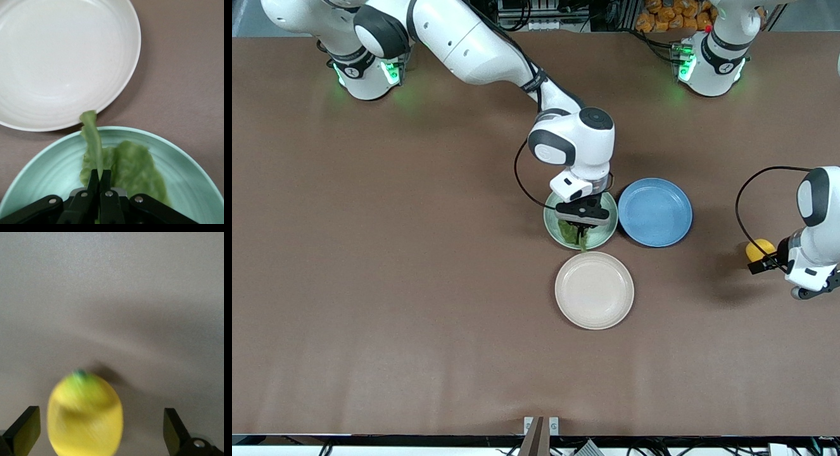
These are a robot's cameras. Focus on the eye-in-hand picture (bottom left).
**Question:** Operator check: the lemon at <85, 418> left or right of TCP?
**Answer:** Left

